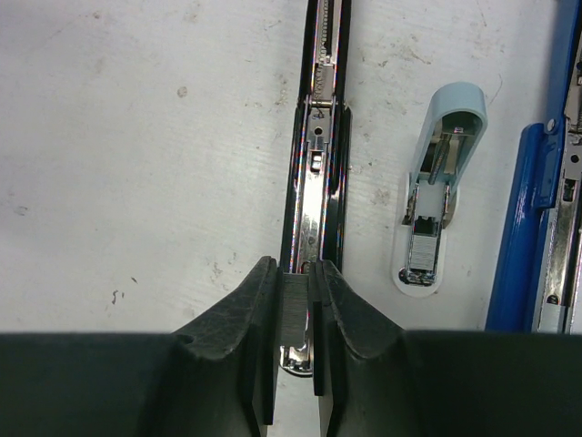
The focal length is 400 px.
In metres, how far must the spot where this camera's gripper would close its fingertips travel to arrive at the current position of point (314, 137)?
0.079

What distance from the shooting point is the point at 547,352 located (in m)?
0.032

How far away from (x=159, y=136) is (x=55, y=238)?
0.092 m

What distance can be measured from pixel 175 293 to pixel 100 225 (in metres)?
0.064

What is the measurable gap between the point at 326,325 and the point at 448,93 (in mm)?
116

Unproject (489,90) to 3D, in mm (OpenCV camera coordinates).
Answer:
(112, -72, 216)

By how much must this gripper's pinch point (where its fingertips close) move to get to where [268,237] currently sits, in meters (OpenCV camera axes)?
(-0.015, -0.007, 0.081)

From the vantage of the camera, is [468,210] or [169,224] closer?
[468,210]

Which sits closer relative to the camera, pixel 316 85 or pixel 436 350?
pixel 436 350

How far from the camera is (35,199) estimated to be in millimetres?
252

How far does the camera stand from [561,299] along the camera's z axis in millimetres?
181

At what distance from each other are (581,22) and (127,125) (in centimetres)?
25.4

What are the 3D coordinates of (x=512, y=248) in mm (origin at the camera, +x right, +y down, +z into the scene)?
(117, 16, 203)

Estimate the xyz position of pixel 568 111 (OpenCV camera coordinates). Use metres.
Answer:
(0.136, -0.052, 0.187)

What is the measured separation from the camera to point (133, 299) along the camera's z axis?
9.47 inches

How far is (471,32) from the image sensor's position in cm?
21.9

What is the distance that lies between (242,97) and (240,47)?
0.031 meters

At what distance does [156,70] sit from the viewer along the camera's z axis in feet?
0.801

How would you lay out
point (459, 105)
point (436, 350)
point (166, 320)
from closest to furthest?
point (436, 350) → point (459, 105) → point (166, 320)

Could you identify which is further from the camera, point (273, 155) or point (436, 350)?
point (273, 155)

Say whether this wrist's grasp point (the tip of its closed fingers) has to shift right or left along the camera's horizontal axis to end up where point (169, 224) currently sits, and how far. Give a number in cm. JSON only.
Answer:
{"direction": "left", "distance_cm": 7.4}

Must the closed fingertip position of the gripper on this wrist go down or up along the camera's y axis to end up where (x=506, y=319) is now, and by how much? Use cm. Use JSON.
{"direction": "down", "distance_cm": 3.4}

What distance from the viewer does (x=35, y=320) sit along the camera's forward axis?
0.249 m

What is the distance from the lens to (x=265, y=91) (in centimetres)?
23.4

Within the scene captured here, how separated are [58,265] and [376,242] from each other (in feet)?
0.641

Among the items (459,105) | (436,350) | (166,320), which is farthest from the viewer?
(166,320)

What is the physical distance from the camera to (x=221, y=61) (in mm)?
239
